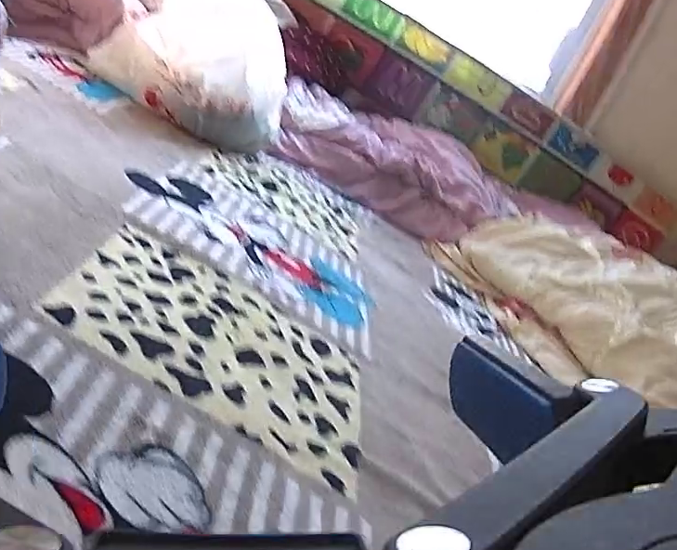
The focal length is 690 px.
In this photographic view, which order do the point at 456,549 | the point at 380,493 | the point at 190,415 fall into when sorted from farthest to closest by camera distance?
the point at 380,493 → the point at 190,415 → the point at 456,549

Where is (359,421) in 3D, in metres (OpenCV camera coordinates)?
(0.023, 0.144, 0.672)

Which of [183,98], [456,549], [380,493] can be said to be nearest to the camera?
[456,549]

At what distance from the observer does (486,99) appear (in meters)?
1.844

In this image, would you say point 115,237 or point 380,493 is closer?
point 380,493

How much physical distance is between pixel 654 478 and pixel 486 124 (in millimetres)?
1870

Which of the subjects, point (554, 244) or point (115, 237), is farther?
point (554, 244)

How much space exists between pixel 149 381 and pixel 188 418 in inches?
1.78

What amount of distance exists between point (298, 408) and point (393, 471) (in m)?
0.107

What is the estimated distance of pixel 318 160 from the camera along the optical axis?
4.748ft

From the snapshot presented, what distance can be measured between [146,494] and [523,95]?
1.662m

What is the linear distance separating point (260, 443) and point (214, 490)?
8.6cm

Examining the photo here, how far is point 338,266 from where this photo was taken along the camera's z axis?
1.057 meters

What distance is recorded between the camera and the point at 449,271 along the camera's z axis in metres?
1.402

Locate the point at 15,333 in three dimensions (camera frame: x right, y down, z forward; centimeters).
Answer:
(-23.9, 4.9, 47.9)

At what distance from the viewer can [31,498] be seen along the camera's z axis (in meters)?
0.360

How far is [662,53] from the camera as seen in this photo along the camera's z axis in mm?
1812

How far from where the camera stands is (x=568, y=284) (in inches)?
49.73

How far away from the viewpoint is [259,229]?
38.70 inches

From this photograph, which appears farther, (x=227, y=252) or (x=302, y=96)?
(x=302, y=96)

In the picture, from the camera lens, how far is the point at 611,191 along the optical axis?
1.922 metres

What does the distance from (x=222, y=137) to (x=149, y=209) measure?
1.395 ft

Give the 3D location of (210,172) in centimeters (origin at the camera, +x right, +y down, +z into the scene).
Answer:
(-20.5, -16.4, 108.9)
